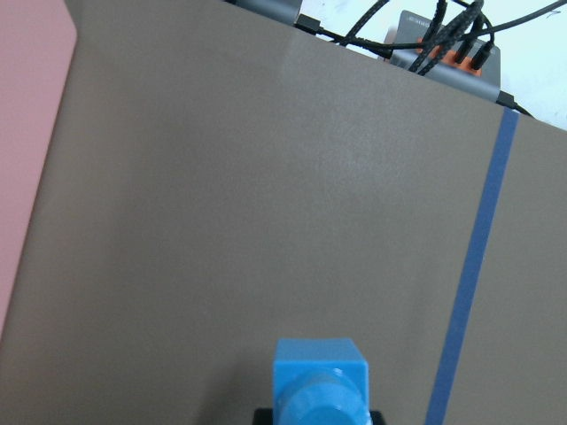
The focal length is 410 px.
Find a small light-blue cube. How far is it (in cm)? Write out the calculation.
Pixel: (319, 372)
Edges: (272, 381), (368, 381)
Apparent span = 368 − 272 = 96 px
Physical span ≈ 3.2 cm
Depth = focal length × physical span ÷ apparent span = 410 × 3.2 ÷ 96 = 13.7 cm
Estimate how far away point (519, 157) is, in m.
0.246
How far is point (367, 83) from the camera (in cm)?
24.1
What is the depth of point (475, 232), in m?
0.234
